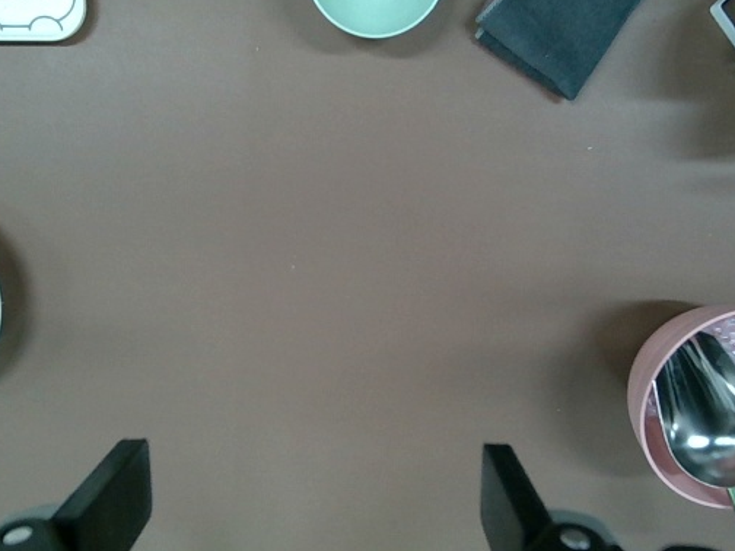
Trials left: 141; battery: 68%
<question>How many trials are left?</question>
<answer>There are 141 trials left.</answer>
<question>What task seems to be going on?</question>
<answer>Unclear; perhaps tabletop object handling</answer>
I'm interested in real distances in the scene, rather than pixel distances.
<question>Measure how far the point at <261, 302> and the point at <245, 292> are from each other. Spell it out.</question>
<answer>two centimetres</answer>
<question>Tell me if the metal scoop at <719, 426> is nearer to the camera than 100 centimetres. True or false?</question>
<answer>true</answer>
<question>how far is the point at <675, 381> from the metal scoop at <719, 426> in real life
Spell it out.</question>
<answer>five centimetres</answer>
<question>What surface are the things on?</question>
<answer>They are on a plain, smooth greyish-brown surface.</answer>
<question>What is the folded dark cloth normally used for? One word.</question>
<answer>Wiping</answer>
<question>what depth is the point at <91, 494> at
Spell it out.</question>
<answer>twelve centimetres</answer>
